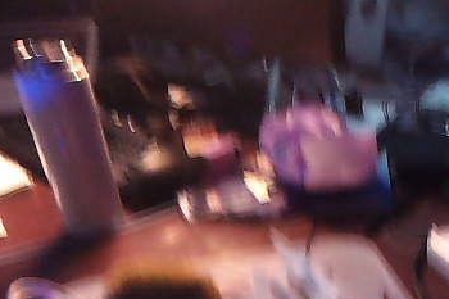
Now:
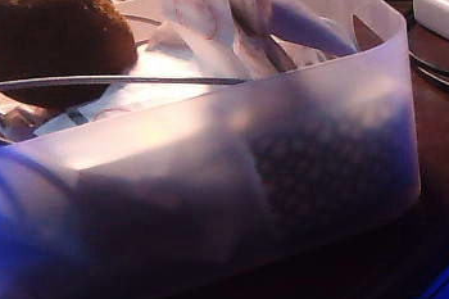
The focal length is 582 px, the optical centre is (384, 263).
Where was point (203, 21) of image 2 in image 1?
out of view
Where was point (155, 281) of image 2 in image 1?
out of view
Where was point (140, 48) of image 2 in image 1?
out of view
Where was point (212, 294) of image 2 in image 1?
out of view
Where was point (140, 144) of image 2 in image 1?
out of view
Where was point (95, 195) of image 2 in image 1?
out of view
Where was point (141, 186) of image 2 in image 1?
out of view
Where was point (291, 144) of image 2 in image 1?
out of view
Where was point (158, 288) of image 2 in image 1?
out of view
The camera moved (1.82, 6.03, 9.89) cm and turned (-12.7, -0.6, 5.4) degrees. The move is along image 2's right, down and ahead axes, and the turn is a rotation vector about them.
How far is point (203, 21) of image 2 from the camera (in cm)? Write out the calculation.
Same point in image 1: out of view, so can't triangulate
Estimated depth ~ 23.9 cm
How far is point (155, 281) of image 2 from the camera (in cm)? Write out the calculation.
Same point in image 1: out of view, so can't triangulate
Estimated depth ~ 25.4 cm
